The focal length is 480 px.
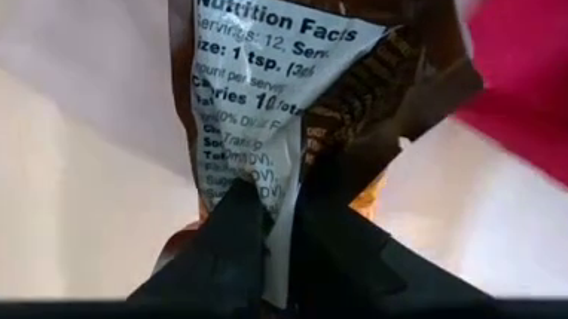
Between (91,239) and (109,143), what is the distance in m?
0.050

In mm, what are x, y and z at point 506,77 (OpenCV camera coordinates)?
(85, -32, 198)

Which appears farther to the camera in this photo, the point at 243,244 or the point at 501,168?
the point at 501,168

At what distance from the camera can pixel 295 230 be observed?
9.3cm

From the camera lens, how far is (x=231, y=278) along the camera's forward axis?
0.213 feet

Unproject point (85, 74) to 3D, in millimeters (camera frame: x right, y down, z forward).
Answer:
(-83, -35, 191)

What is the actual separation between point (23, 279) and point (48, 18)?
12.7 cm

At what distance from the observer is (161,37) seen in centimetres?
19.0

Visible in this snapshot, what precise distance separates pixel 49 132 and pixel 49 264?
0.068m

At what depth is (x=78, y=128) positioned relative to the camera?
0.200 meters

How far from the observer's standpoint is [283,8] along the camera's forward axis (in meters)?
0.079

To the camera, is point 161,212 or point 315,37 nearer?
point 315,37

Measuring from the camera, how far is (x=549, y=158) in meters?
0.180

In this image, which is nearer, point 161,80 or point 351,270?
point 351,270

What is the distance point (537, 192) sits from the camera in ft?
0.843

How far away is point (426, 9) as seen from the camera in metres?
0.081

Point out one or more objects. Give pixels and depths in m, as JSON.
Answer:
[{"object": "brown spice packet", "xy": [318, 33], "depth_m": 0.080}]

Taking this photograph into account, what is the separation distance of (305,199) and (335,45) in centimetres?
3.0
